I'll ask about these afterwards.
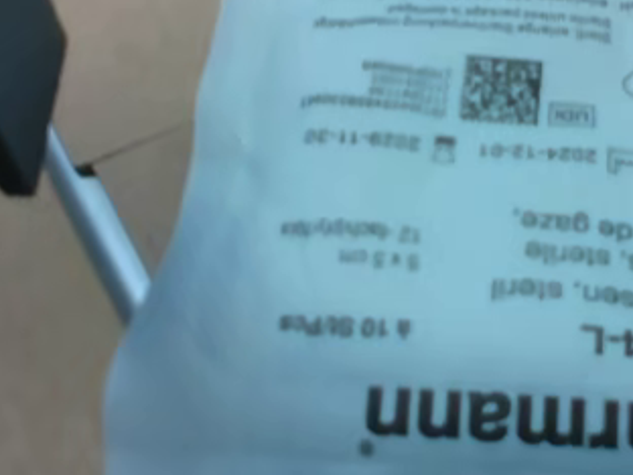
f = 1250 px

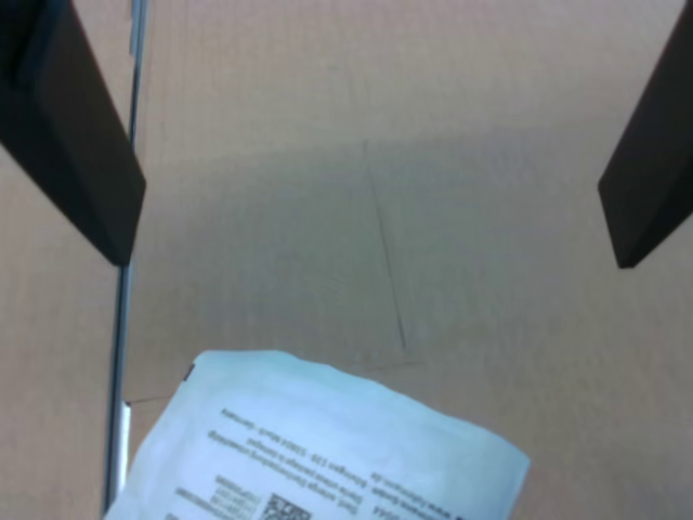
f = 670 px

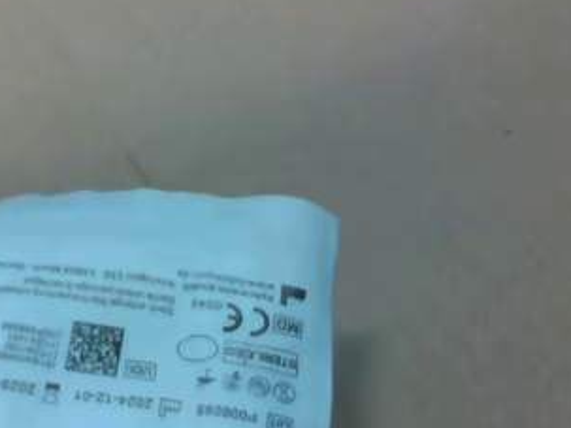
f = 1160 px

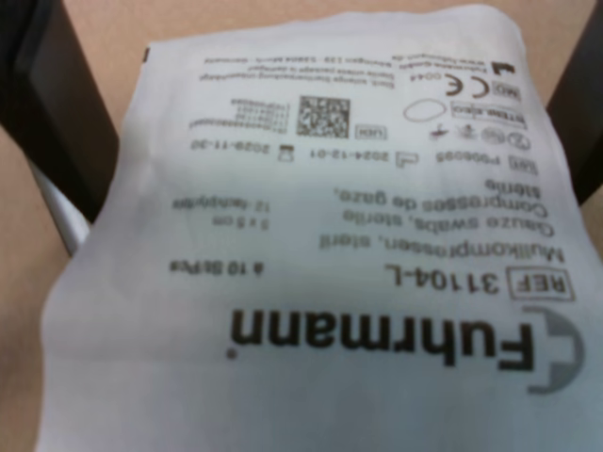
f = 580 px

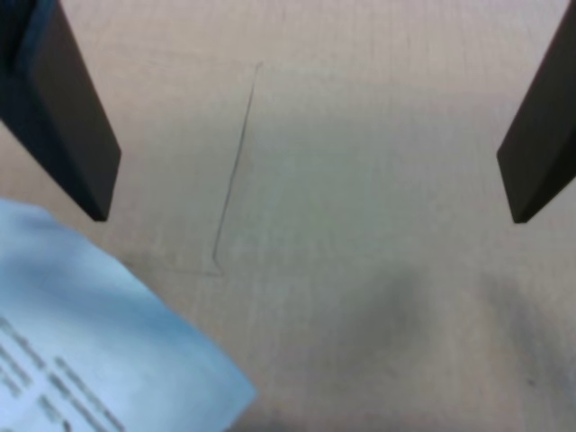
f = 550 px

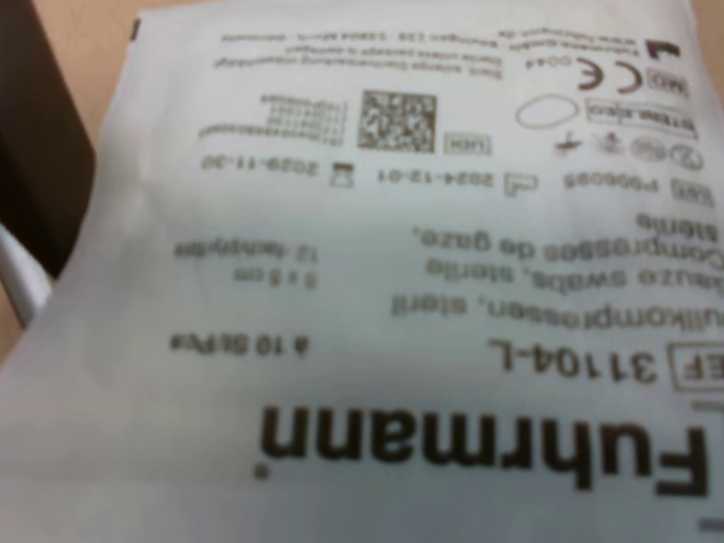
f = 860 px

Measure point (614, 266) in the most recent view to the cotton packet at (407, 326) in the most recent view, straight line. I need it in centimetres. 2.0 centimeters
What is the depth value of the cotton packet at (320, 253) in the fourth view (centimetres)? 7.5 centimeters
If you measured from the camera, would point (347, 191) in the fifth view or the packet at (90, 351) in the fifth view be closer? the packet at (90, 351) in the fifth view
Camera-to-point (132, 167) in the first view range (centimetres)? 16.8 centimeters
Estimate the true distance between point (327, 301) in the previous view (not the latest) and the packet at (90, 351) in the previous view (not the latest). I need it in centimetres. 5.8 centimeters
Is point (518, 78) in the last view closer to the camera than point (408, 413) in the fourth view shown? no
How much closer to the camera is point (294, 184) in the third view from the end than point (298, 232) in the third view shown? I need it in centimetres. 11.2 centimeters
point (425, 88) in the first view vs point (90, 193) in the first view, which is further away point (90, 193) in the first view
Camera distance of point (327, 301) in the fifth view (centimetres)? 13.0 centimeters
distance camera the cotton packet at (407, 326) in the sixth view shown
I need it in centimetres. 7.5 centimeters
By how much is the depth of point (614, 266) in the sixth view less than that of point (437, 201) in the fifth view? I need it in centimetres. 7.3 centimeters
